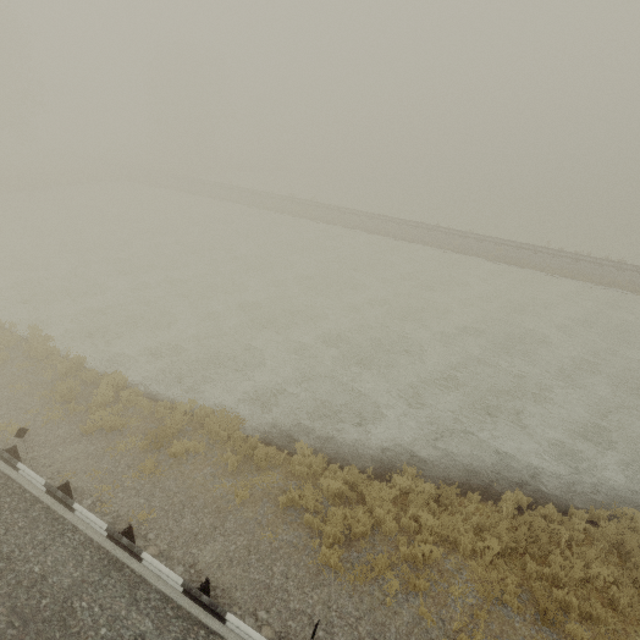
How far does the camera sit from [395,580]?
863 centimetres

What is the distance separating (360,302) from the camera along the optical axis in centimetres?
2232

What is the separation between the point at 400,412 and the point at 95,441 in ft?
31.1

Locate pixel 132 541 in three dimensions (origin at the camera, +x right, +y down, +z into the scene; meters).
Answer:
(-3.85, 4.53, 8.44)

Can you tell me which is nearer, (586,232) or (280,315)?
(280,315)

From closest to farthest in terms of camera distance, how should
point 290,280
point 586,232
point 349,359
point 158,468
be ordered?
point 158,468
point 349,359
point 290,280
point 586,232

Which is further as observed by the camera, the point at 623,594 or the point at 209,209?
the point at 209,209

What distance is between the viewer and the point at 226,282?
76.3 feet

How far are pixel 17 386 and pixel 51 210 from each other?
2700 centimetres

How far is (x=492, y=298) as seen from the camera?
24239 mm

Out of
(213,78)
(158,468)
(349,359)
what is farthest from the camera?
(213,78)

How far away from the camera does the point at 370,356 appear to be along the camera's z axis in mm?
17251

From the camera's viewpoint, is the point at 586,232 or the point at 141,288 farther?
the point at 586,232

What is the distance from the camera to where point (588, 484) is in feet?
38.3

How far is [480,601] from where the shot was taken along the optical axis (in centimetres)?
840

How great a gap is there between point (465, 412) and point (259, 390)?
7525 mm

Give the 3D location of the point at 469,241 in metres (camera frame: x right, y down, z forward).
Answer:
(12.48, -6.64, 31.95)

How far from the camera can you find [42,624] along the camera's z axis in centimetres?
732

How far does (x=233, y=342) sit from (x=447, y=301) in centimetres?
1313
